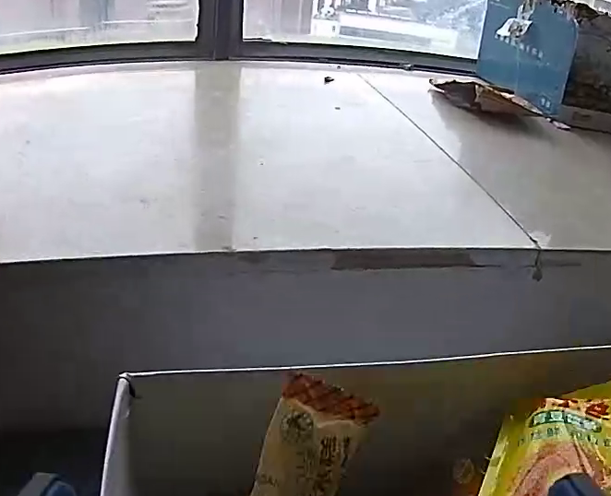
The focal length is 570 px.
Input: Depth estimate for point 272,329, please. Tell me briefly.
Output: 0.343 meters, roughly.
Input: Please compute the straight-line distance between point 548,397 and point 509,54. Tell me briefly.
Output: 0.611 meters
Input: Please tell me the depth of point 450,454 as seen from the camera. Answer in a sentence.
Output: I'd estimate 0.292 meters.
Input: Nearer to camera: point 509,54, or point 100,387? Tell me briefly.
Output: Point 100,387, it seems.
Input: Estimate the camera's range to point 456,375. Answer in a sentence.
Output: The depth is 0.270 meters.
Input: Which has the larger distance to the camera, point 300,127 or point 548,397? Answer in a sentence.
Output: The farther one is point 300,127.
